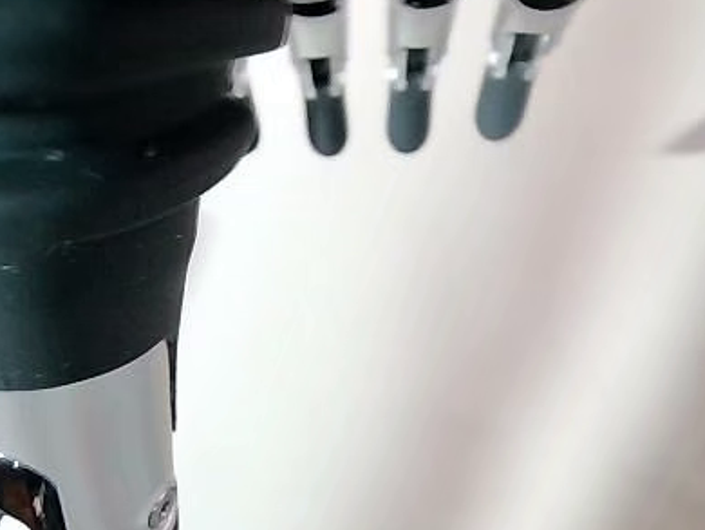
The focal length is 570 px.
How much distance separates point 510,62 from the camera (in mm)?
150

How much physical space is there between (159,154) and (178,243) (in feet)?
0.043

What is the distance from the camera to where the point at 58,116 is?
48 millimetres

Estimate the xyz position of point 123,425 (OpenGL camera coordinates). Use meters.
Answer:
(-0.029, -0.021, -0.071)

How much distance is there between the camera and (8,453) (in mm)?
66

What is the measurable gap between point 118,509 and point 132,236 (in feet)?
0.142

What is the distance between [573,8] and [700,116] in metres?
0.249

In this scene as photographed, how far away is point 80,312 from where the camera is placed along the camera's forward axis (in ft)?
0.192

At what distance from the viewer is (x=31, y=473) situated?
6.8cm

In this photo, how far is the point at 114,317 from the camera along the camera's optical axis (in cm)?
6.2

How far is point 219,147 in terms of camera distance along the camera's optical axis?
63 mm

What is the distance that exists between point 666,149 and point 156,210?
0.339m

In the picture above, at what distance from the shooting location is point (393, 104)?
15.9cm

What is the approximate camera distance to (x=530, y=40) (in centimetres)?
14.1

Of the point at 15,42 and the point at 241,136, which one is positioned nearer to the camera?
the point at 15,42

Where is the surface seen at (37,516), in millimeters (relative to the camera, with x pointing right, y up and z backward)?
(-41, -33, -72)

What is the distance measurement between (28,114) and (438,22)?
0.112 meters

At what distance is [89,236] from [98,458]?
34 millimetres

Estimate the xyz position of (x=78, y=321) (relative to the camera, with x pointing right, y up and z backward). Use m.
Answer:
(-0.029, -0.006, -0.059)
